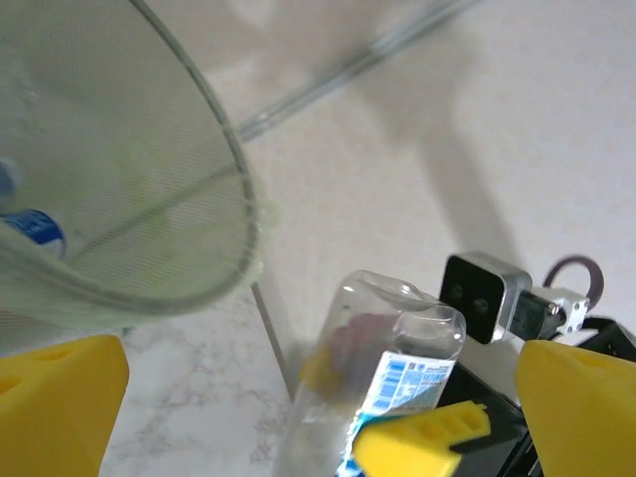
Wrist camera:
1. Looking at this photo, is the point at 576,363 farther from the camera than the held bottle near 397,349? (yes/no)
No.
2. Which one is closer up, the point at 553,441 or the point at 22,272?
The point at 553,441.
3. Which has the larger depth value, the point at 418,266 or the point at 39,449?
The point at 418,266.
